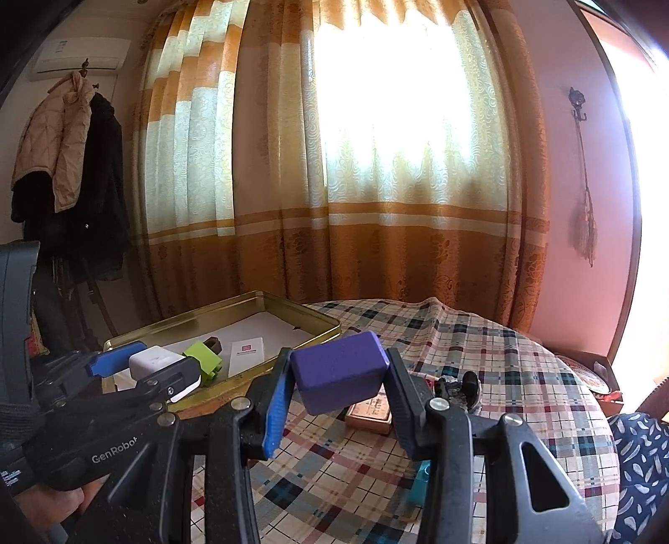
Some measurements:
depth from camera for point (x=452, y=178)
Report lengths in centimeters. Number only.
58
depth from camera for point (x=464, y=321)
Report lengths in centimeters. Number only.
38
depth from camera for point (x=460, y=114)
Report lengths in centimeters. Number only.
54
depth from camera for point (x=375, y=149)
Report lengths in centimeters. Number only.
63
depth from camera for point (x=254, y=239)
Report lengths in centimeters. Number only.
78
depth from camera for point (x=300, y=259)
Report lengths in centimeters. Number only.
83
Depth estimate for point (x=169, y=311), please. Report lengths in centimeters. Number only.
127
